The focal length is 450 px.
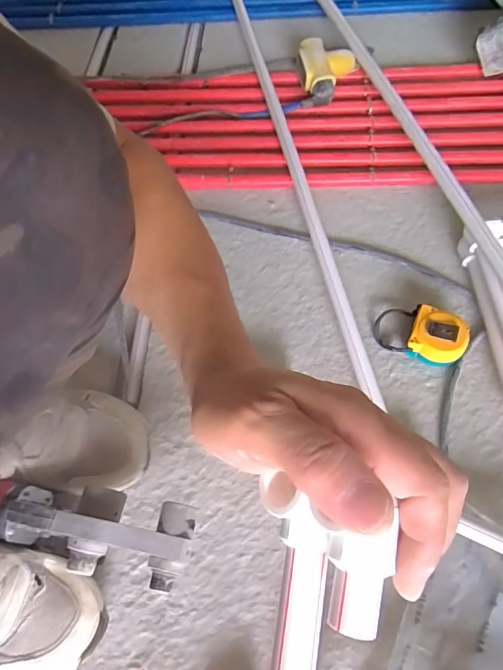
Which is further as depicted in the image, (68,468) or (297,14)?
(297,14)

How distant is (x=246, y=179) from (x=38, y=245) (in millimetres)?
589

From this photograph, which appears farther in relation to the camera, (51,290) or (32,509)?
(32,509)

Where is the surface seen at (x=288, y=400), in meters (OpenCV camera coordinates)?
(0.016, 0.028, 0.191)

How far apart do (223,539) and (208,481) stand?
62 millimetres

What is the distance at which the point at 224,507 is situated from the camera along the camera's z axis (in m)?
0.48

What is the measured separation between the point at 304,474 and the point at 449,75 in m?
0.84

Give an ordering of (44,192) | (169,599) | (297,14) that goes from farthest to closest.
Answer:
(297,14)
(169,599)
(44,192)

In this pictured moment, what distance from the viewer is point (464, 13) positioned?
0.85m

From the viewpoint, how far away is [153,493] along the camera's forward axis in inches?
19.49

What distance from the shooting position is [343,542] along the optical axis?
190 mm

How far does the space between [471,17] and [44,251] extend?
1012 mm

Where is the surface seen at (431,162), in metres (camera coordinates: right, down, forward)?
(0.237, -0.228, 0.591)

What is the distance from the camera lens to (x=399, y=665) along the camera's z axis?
40.7 centimetres

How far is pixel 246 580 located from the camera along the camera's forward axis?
45.1 centimetres

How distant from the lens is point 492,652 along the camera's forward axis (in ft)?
1.34

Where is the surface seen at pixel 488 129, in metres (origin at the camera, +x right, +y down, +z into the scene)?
(0.375, -0.326, 0.710)

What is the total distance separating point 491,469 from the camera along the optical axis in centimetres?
48.2

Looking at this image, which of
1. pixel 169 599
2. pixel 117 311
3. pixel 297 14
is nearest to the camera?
pixel 169 599

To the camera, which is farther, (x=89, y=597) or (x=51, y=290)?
(x=89, y=597)

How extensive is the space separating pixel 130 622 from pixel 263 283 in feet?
1.35

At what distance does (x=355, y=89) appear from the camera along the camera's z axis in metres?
0.76

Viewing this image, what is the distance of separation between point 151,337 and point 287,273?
20.3 cm
